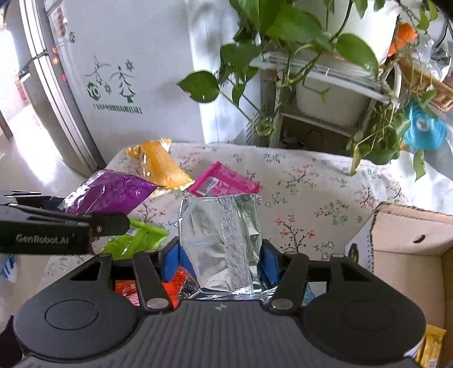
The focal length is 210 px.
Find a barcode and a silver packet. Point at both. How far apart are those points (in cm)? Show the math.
Barcode: at (209, 184), depth: about 29.9 cm
Silver packet: at (219, 230), depth: about 12.5 cm
Difference in the image plane: about 3.7 cm
Depth difference = 29.9 - 12.5 = 17.4 cm
Straight-line distance = sqrt(difference in the image plane^2 + depth difference^2) = sqrt(3.7^2 + 17.4^2) = 17.8 cm
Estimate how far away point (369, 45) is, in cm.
18.3
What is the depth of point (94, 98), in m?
0.454
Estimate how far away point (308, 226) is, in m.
0.254
